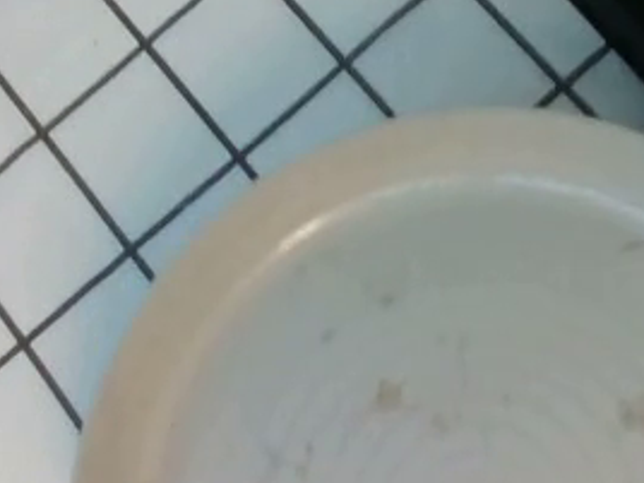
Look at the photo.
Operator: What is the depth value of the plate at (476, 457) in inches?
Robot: 14.2
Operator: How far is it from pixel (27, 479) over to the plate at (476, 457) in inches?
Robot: 5.3
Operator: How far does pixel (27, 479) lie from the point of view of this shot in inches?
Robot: 16.3
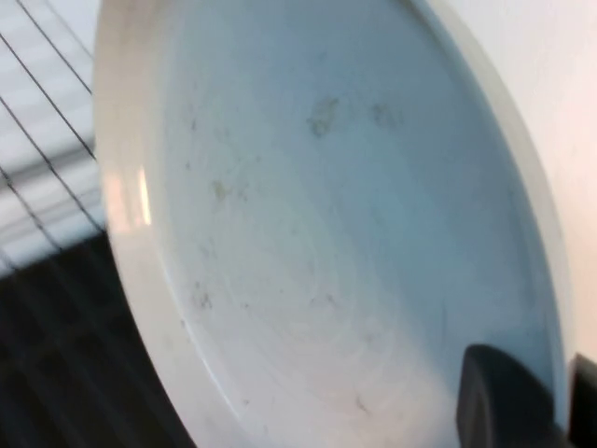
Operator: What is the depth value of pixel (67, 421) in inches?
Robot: 16.9
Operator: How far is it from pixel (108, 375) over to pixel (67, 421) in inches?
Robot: 1.7
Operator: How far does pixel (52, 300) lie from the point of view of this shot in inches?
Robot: 18.7
